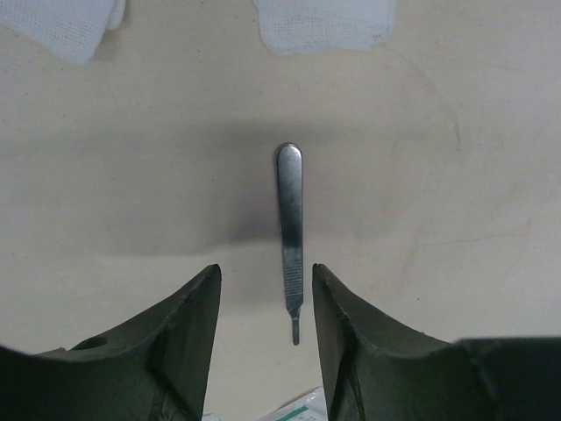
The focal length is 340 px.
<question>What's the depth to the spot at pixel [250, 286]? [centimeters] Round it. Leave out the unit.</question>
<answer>18</answer>
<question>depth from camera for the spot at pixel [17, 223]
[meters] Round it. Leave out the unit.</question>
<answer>0.14</answer>
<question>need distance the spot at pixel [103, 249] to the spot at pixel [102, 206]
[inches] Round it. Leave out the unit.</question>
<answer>1</answer>
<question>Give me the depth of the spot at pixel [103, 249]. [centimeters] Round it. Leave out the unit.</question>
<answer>16</answer>
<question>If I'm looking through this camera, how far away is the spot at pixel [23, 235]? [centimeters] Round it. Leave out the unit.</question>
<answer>15</answer>
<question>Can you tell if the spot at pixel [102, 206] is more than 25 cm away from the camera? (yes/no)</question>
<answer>No.</answer>
